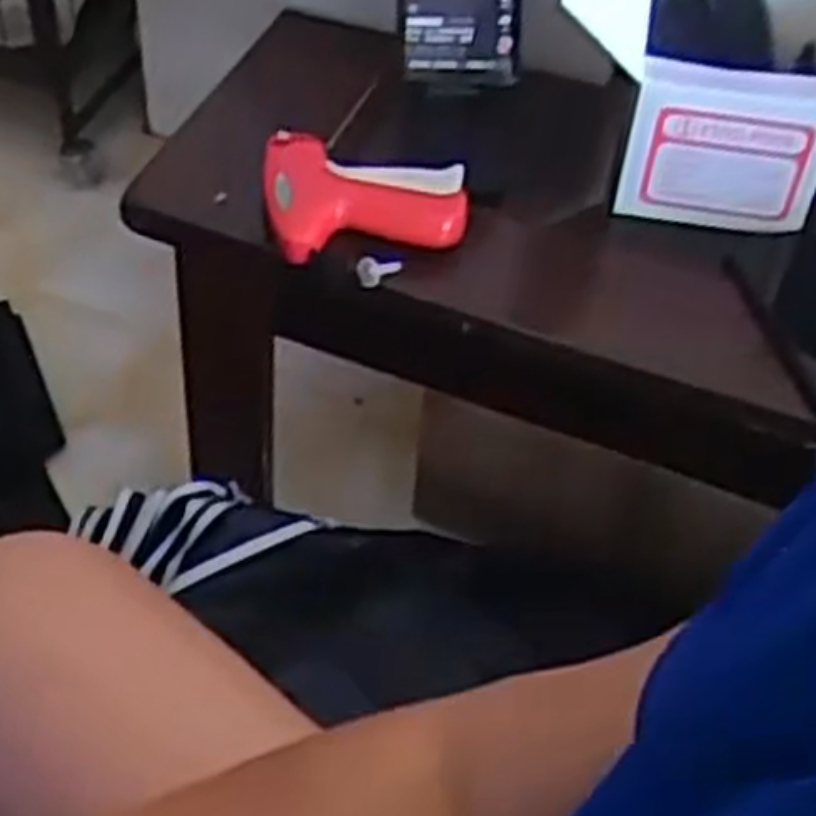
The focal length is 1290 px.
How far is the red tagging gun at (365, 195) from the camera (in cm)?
76.7
